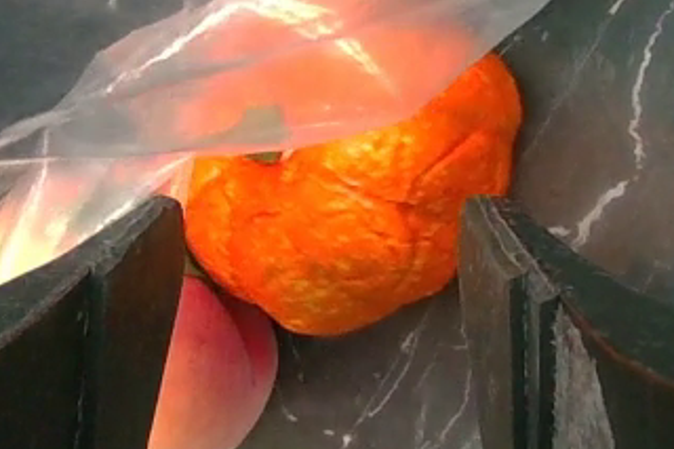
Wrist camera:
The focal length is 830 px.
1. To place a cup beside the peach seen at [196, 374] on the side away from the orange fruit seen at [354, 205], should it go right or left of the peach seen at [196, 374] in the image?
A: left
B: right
A
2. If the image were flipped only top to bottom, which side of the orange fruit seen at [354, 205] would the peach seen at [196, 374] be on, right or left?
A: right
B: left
B
